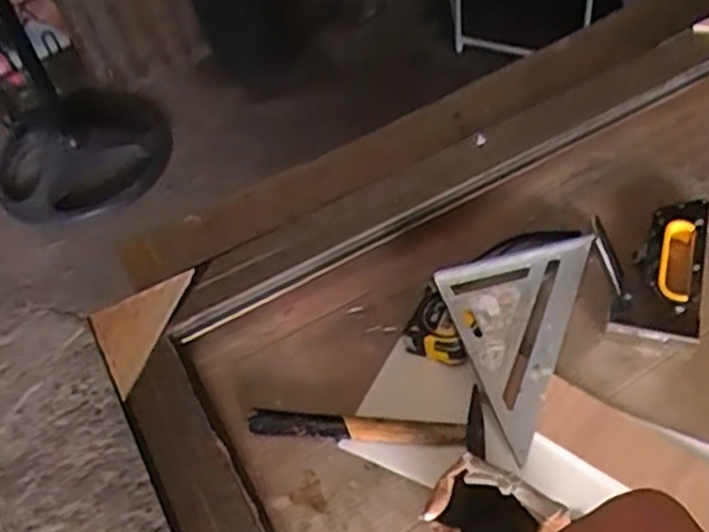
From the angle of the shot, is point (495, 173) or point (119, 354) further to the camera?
point (495, 173)

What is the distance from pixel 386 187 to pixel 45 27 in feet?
6.277

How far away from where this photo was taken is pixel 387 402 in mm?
675

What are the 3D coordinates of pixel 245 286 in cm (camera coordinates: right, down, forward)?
(-10.8, 2.0, 74.2)

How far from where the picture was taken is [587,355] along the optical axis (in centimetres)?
67.9

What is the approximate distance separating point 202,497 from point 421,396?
0.674ft

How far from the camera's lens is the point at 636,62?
0.867m

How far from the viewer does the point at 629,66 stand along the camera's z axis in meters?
0.862

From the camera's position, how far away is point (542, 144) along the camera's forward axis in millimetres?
809

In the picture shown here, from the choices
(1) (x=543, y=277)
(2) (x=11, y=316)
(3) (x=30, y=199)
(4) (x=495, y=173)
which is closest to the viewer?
(1) (x=543, y=277)

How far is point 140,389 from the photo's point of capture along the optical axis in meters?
0.685

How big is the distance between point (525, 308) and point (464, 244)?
5.26 inches

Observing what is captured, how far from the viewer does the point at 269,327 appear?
0.743m

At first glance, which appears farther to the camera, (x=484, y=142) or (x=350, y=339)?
(x=484, y=142)

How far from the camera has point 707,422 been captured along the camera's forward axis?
2.060 ft

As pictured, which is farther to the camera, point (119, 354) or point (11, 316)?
point (11, 316)

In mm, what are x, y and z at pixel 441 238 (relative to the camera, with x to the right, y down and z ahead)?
(93, -30, 799)

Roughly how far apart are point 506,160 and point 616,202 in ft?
0.405

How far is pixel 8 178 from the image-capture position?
233.7 centimetres

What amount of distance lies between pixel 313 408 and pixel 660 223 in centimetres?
39.0

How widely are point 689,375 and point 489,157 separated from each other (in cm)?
30.0

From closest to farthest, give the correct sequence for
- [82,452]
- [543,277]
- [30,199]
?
1. [543,277]
2. [82,452]
3. [30,199]

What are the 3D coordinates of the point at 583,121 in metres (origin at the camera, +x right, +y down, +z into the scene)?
(0.256, -0.161, 0.826)
